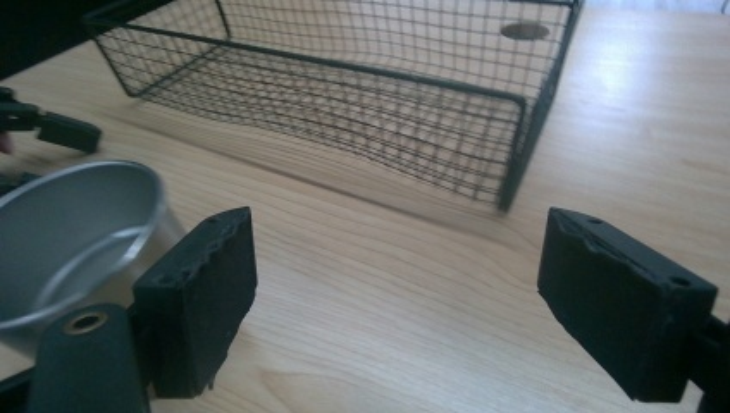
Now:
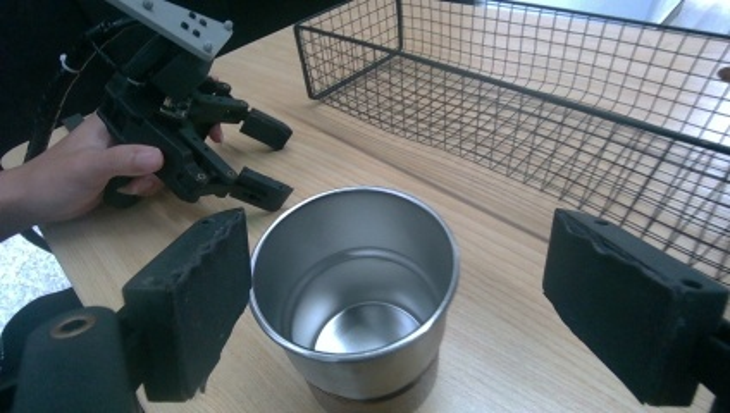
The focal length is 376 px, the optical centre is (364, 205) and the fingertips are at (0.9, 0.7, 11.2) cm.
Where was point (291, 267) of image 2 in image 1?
[38, 260]
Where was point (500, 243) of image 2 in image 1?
[301, 203]
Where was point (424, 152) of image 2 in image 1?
[241, 132]
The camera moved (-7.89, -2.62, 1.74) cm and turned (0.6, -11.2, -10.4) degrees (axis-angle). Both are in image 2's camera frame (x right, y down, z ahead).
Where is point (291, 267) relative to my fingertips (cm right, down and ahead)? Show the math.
In image 1: (38, 260)
Lens distortion: small
Corrected for the turn = (38, 260) rotated by (-0.6, 11.2, 10.4) degrees = (145, 211)
Disparity in x = 145 - 291 = -146 px
Pixels from centre = 145 - 364 = -219 px
Depth = (focal length · move right - pixels from centre · move ahead) / disparity = (376 · (-7.89) - (-219) · 1.74) / (-146) = (-2966.64 - (-381.06)) / (-146) = -2585.58 / (-146) = 17.7 cm
Right of the camera = (x - centre x) · depth / focal length = (291 - 364) · 17.7 / 376 = -3.4 cm
Down from the camera = (y - centre y) · depth / focal length = (267 - 205) · 17.7 / 376 = 2.9 cm
Offset = (right, down, depth) - fingertips = (-3.4, 2.9, 17.7) - (0.9, 0.7, 11.2) = (-4.3, 2.2, 6.5) cm
Would closing now pinch that exact spot? no
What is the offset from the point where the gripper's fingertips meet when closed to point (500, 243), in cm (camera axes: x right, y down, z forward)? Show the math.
In image 1: (301, 203)
Lens distortion: small
Corrected for the turn = (301, 203) rotated by (-0.6, 11.2, 10.4) degrees = (376, 202)
Disparity in x = 376 - 500 = -124 px
Pixels from centre = 376 - 364 = 12 px
Depth = (focal length · move right - pixels from centre · move ahead) / disparity = (376 · (-7.89) - 12 · 1.74) / (-124) = (-2966.64 - 20.88) / (-124) = -2987.52 / (-124) = 24.1 cm
Right of the camera = (x - centre x) · depth / focal length = (500 - 364) · 24.1 / 376 = 8.7 cm
Down from the camera = (y - centre y) · depth / focal length = (243 - 205) · 24.1 / 376 = 2.4 cm
Offset = (right, down, depth) - fingertips = (8.7, 2.4, 24.1) - (0.9, 0.7, 11.2) = (7.8, 1.7, 12.9) cm
Would closing now pinch that exact spot? no
